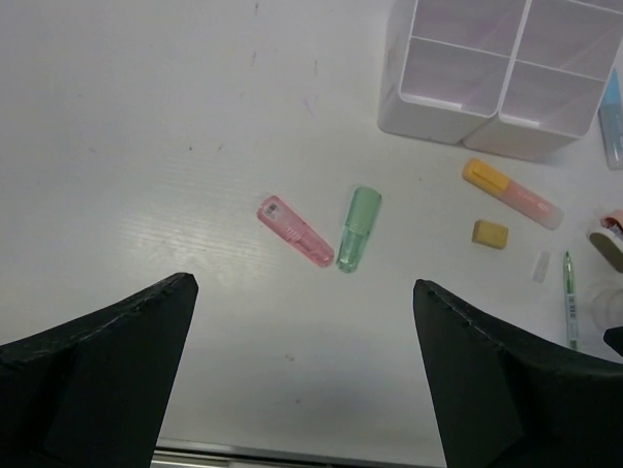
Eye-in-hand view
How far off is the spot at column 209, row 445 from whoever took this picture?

35.6 cm

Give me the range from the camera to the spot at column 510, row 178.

43.5 cm

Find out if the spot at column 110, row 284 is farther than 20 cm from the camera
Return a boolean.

True

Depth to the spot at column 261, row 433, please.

36.3 cm

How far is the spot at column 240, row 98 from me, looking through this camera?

41.0 cm

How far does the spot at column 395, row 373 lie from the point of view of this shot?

38.7 cm

